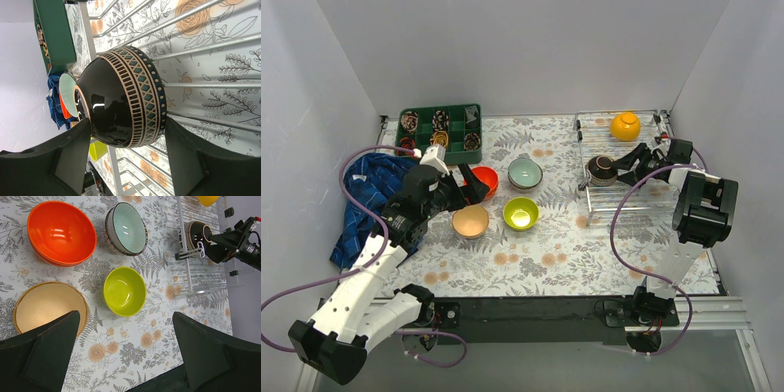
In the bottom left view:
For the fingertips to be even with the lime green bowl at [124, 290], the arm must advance 18.9 centimetres.
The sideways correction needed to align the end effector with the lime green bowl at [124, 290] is 0.7 centimetres left.
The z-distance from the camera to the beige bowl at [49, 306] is 31.0 centimetres.
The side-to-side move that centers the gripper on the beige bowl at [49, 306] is 15.1 centimetres left.
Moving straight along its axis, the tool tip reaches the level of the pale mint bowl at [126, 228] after 28.6 centimetres.
